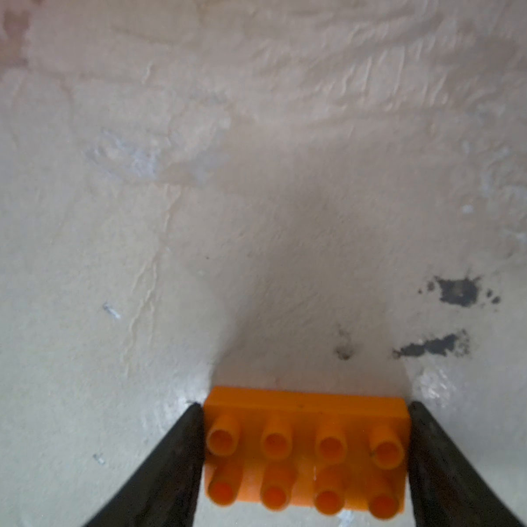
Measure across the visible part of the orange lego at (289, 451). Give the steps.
Physical size ~ 5.8 cm
Edge pixels: (207, 446), (405, 459)
Size in pixels = sqrt((405 - 207)**2 + (459 - 446)**2) = 198 px
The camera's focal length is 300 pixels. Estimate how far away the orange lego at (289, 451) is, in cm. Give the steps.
Distance from the camera = focal length * physical size / size in pixels = 300 * 5.8 / 198 = 8.8 cm
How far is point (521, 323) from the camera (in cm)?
9.1
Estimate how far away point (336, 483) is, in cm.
8.8
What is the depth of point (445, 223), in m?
0.089
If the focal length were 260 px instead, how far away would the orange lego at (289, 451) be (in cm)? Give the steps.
Distance from the camera = focal length * physical size / size in pixels = 260 * 5.8 / 198 = 7.6 cm
